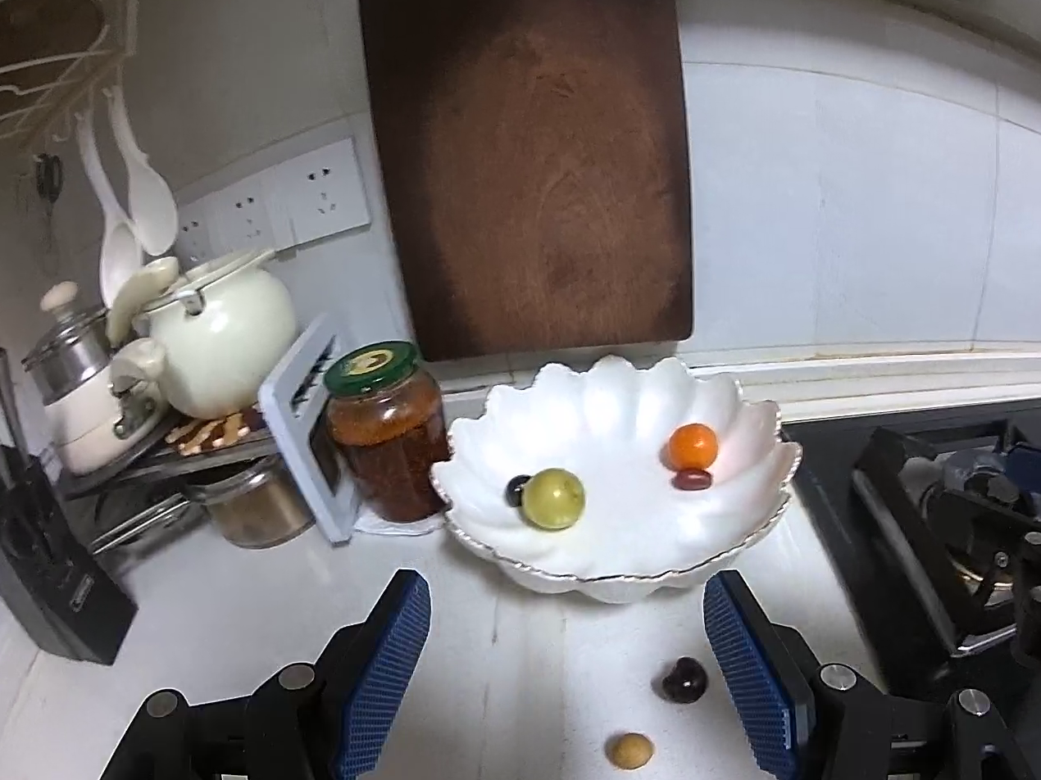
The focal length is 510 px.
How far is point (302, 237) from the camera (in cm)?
42.3
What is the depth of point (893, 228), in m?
0.416
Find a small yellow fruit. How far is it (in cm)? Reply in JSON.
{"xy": [628, 750], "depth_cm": 23.9}
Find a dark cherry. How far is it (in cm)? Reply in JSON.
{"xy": [684, 680], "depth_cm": 26.8}
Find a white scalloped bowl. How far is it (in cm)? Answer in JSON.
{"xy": [745, 416], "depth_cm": 42.6}
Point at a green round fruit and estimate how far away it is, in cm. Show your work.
Location: (552, 498)
Edge pixels: (521, 499), (584, 499)
Size in pixels = 584 - 521 = 63 px
Real size ≈ 4.8 cm
Depth = focal length · real size / size in pixels = 510 · 4.8 / 63 = 38.9 cm
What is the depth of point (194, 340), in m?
0.323
